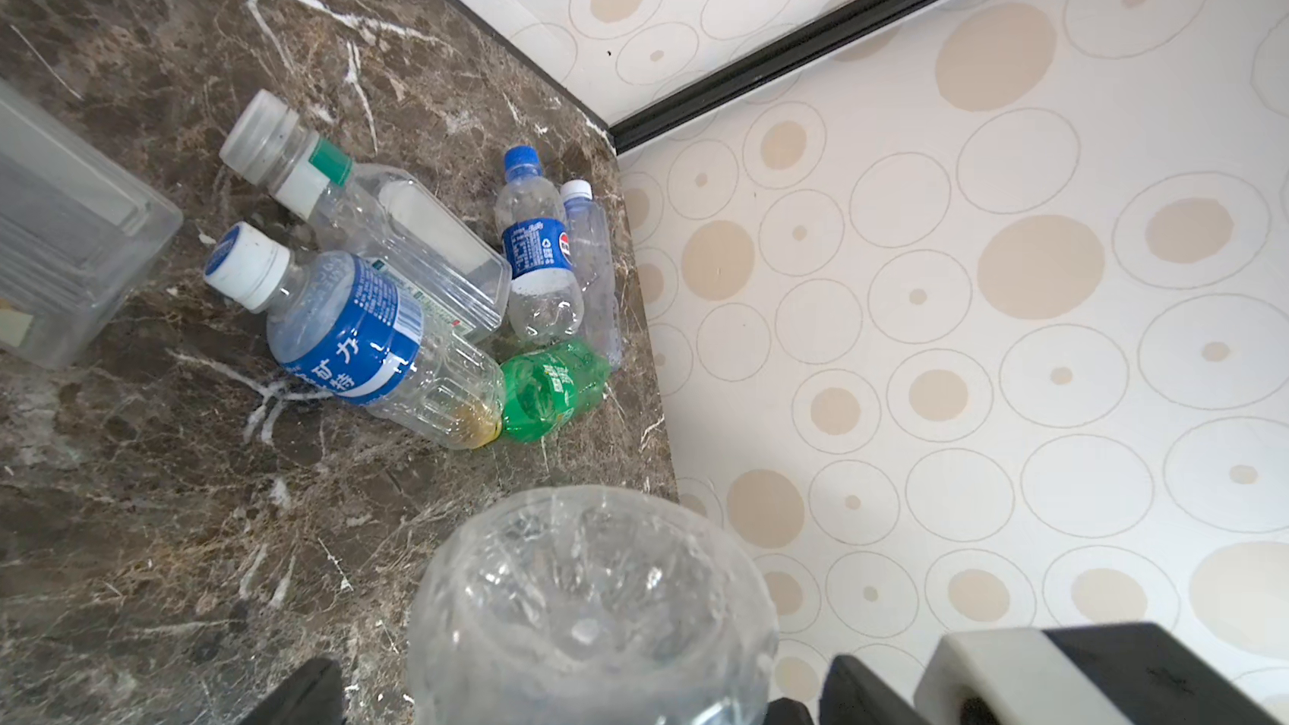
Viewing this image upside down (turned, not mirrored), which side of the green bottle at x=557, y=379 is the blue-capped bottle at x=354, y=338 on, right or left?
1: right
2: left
1
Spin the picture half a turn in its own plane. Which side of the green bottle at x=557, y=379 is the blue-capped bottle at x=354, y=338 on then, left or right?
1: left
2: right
2
